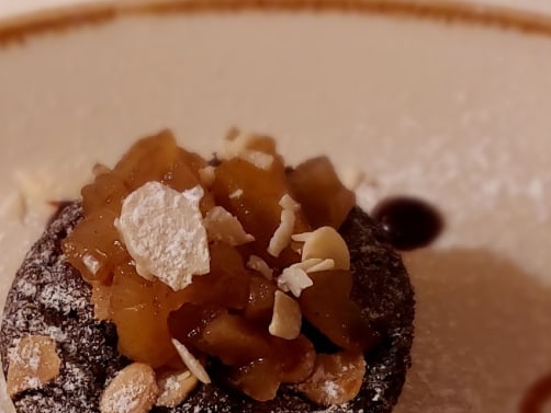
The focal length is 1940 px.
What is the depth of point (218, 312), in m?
0.318
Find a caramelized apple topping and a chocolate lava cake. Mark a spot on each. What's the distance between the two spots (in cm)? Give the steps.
Caramelized apple topping: at (220, 264), depth ~ 31.4 cm
Chocolate lava cake: at (209, 340), depth ~ 31.8 cm
Gap across the image ~ 1.2 cm
Depth gap = 31.8 - 31.4 = 0.4 cm
Total distance = sqrt(gap across the image**2 + depth gap**2) = sqrt(1.2**2 + 0.4**2) = 1.3 cm
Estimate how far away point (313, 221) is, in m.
0.333
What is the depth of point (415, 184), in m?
0.386
